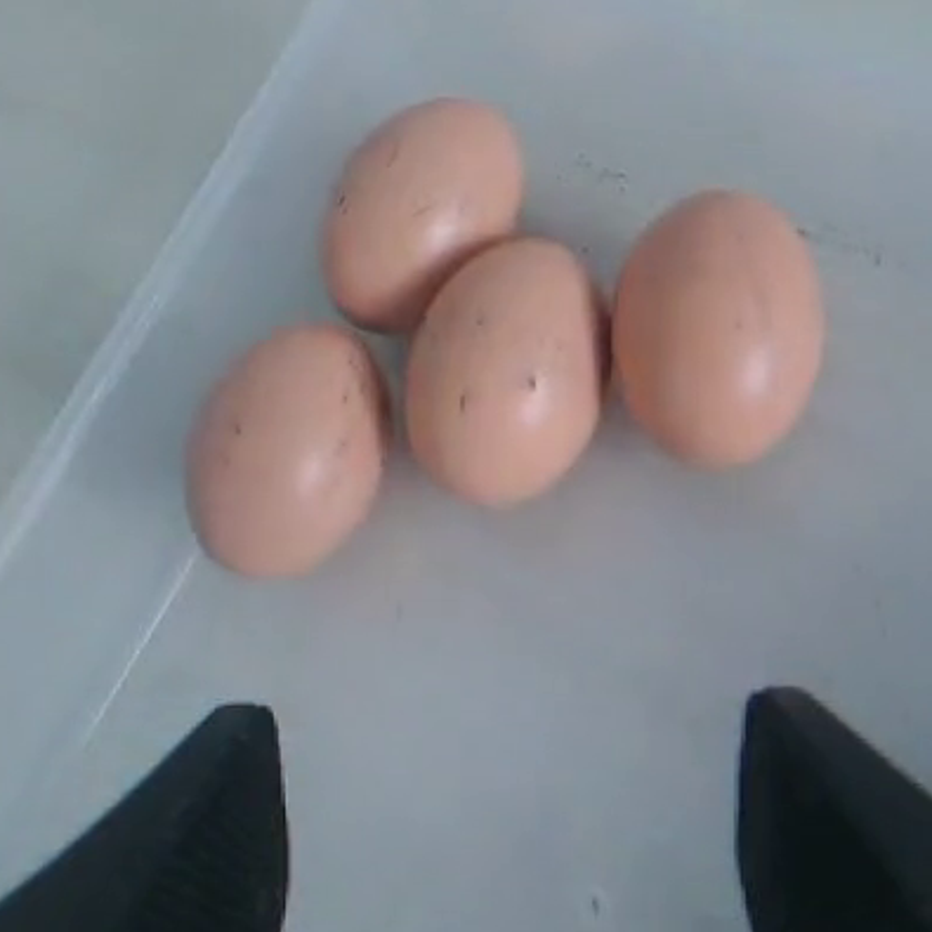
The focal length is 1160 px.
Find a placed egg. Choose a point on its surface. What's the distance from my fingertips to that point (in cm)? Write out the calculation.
Where the fingertips would meet: pixel (508, 786), depth ≈ 12.0 cm
Placed egg: pixel (432, 185), depth ≈ 24.6 cm
Ahead = object depth − fingertip depth = 24.6 − 12.0 = 12.6 cm
Right of the fingertips ≈ -1.4 cm
Down from the fingertips ≈ -9.2 cm
Distance = √(ahead² + right² + down²) = √(12.6² + (-1.4)² + (-9.2)²) = 15.7 cm
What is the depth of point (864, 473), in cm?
24.3
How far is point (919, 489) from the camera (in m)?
0.240
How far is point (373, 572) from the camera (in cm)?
26.5
